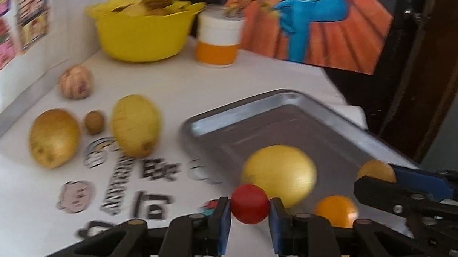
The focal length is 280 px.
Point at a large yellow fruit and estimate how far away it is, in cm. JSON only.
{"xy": [284, 171], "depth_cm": 21.5}
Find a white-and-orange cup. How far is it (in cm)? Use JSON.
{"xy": [219, 34], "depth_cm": 45.5}
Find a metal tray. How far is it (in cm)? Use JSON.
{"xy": [223, 136], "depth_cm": 31.5}
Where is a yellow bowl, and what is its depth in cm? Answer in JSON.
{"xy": [129, 37], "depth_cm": 39.6}
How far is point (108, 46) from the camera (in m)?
0.414
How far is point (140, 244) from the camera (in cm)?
8.0
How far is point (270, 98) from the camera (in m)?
0.376
